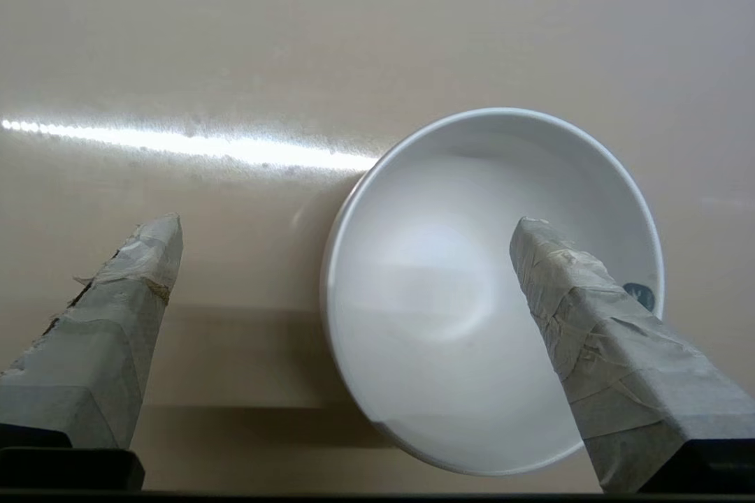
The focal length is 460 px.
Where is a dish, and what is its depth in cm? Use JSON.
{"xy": [456, 279], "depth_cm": 19.2}
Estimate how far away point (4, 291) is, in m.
0.171
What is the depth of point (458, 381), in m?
0.172
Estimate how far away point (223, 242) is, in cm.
18.9
